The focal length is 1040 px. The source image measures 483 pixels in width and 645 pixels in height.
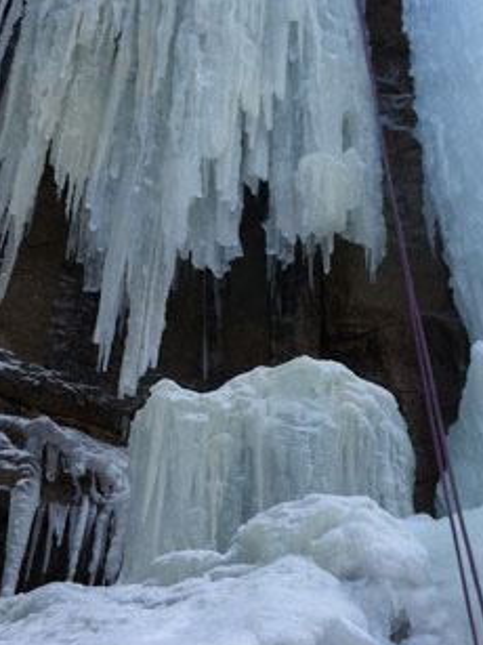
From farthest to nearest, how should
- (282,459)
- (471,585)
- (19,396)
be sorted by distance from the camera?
(19,396)
(282,459)
(471,585)

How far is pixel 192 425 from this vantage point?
494 cm

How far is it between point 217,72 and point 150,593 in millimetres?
3434

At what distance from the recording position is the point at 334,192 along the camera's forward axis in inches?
234

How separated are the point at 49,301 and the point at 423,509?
7.98 feet

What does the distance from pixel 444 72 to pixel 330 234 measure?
56.4 inches

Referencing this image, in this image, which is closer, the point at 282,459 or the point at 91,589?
the point at 91,589

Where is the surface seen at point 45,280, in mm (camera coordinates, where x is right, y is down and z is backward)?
(-1125, -238, -6174)

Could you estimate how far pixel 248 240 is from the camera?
649 cm

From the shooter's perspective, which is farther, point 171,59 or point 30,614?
point 171,59

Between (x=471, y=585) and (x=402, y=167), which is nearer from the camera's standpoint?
(x=471, y=585)

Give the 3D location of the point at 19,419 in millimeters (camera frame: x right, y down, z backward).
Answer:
(-1167, 516, -5650)

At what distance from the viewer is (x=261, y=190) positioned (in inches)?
257

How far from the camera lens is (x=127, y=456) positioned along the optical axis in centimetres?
568

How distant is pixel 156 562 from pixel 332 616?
48.1 inches

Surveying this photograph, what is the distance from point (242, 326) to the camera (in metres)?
6.19

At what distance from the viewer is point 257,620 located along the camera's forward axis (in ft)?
9.58

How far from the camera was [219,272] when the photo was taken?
5.85m

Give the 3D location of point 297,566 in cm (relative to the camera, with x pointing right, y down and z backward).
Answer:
(19, 83, -349)

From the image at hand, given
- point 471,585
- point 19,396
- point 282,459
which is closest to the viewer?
point 471,585

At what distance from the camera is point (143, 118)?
19.8ft

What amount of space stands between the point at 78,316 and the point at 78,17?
1.76 metres

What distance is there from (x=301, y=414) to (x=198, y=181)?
5.09 feet
